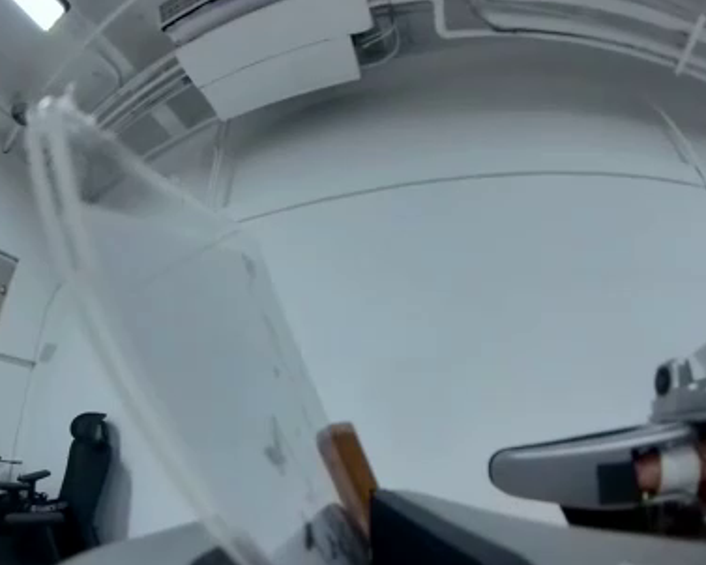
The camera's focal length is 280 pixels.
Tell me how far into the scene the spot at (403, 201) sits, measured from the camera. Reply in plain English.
Depth: 1167 mm.

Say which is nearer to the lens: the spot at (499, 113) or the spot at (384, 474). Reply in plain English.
The closer one is the spot at (384, 474).

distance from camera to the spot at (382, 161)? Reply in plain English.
Around 1314 mm.

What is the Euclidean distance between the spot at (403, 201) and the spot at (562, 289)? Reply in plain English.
Straight line: 676 mm.

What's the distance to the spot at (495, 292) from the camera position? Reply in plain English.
The camera is 901 mm from the spot at (495, 292).

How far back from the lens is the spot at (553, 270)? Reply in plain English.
The camera is 887 mm from the spot at (553, 270).

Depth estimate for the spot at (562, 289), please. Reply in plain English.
850 mm.

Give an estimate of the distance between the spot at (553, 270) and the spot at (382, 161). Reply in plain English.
Somewhere around 852 mm.

